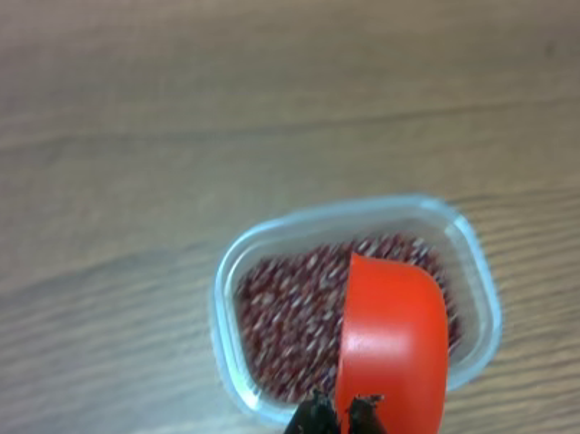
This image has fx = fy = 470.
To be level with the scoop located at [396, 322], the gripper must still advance 3 centimeters.
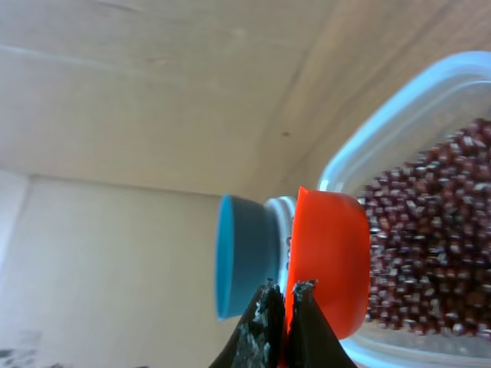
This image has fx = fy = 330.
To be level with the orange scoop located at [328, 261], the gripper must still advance 2 centimeters.
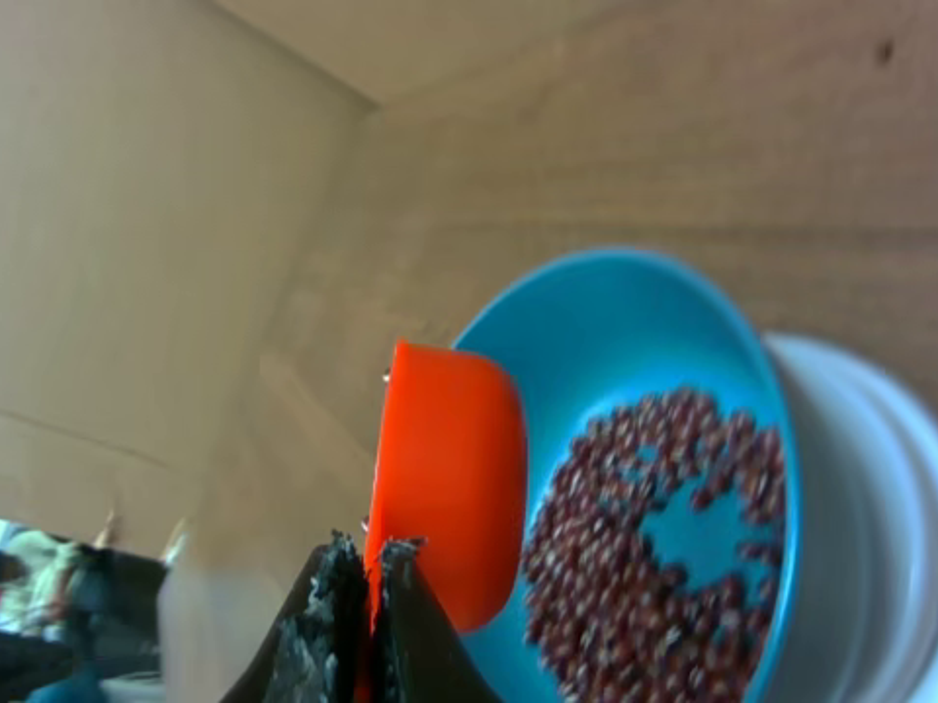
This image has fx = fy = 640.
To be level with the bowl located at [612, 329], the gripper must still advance 14 centimeters.
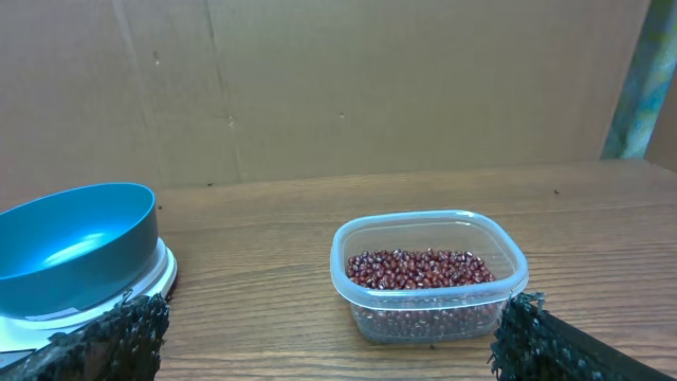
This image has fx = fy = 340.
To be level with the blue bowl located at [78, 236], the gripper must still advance 26 centimeters.
